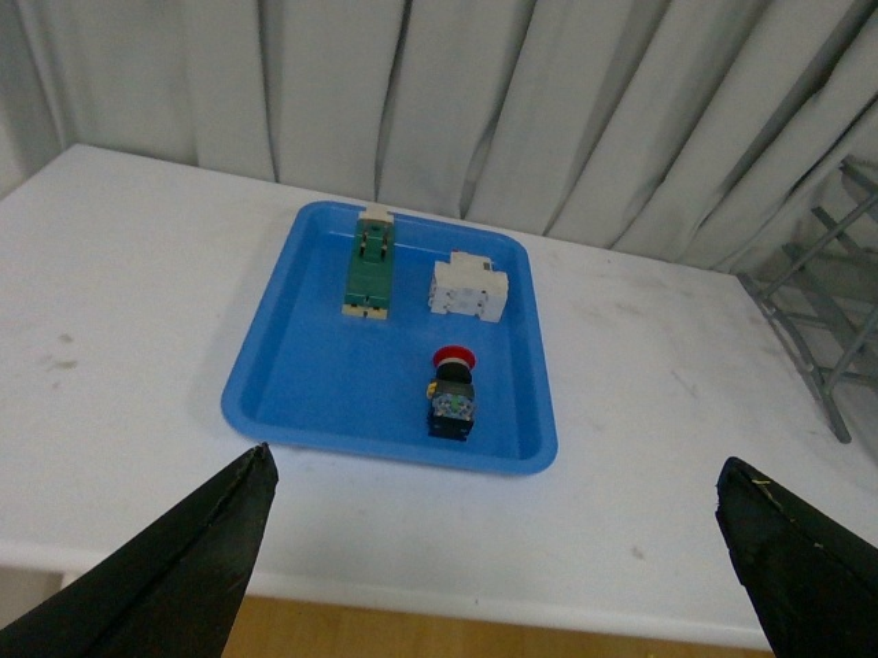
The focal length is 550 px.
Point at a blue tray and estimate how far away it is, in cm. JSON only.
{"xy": [287, 392], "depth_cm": 45.2}
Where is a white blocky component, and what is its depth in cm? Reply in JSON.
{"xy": [469, 285], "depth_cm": 54.7}
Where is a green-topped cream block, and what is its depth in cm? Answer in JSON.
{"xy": [368, 259], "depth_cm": 55.1}
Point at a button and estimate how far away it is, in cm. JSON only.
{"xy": [452, 395], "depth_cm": 44.8}
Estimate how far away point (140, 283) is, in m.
0.509
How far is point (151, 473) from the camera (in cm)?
38.0
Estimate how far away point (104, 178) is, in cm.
61.0
